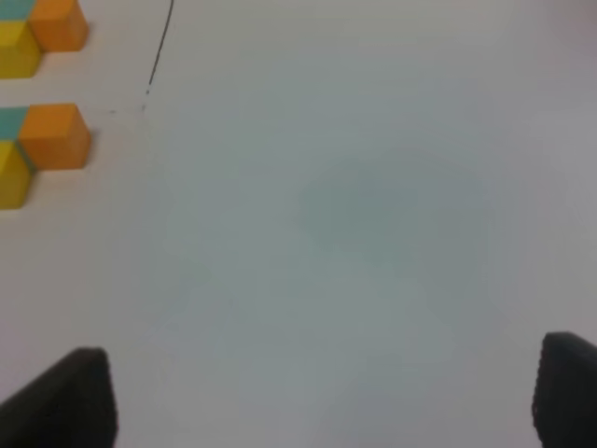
What is the remaining forward travel for the fingers to reach the orange block at x=54, y=137? A rough figure will do. About 15 inches
The orange block at x=54, y=137, left of the hand or right of it? Left
